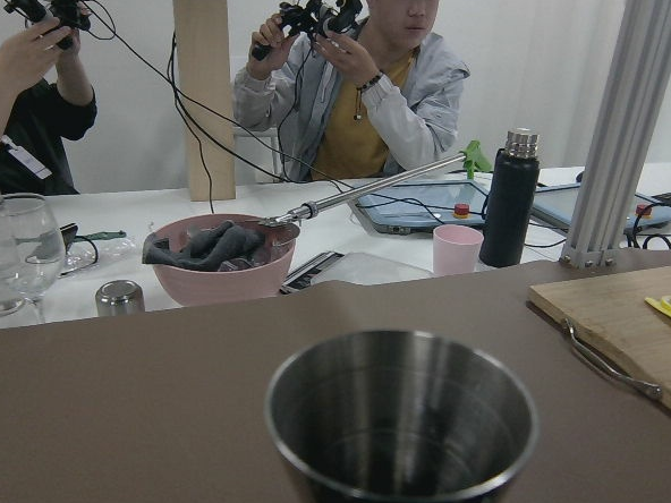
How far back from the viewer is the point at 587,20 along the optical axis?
2370 mm

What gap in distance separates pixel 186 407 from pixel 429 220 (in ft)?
2.25

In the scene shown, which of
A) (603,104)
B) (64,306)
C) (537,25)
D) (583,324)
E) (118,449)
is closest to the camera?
(118,449)

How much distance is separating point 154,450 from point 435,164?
838 mm

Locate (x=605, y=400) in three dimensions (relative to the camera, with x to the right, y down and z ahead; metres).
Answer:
(0.228, 0.126, 0.444)

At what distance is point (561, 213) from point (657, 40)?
1.815 feet

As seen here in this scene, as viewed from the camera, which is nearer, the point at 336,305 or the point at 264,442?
the point at 264,442

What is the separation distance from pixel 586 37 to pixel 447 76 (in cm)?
151.4

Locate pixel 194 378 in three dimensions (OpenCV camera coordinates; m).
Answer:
(-0.119, 0.107, 0.443)

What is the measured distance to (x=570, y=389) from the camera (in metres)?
0.46

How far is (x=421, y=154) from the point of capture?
1264 mm

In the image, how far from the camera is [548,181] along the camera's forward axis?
135.2cm

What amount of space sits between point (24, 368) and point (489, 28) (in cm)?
268.5

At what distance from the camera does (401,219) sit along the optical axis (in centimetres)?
101.0

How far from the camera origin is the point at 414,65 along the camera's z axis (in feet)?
4.34

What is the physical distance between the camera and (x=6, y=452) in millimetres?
362

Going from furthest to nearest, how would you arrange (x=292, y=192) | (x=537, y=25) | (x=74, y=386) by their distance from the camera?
(x=537, y=25)
(x=292, y=192)
(x=74, y=386)

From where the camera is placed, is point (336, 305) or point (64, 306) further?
point (64, 306)

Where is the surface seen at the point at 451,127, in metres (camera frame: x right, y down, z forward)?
(0.288, -0.308, 1.308)

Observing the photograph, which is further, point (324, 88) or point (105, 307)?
point (324, 88)

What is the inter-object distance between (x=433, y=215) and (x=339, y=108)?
484 millimetres

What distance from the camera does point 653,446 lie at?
1.306 ft

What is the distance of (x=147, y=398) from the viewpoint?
0.42 metres
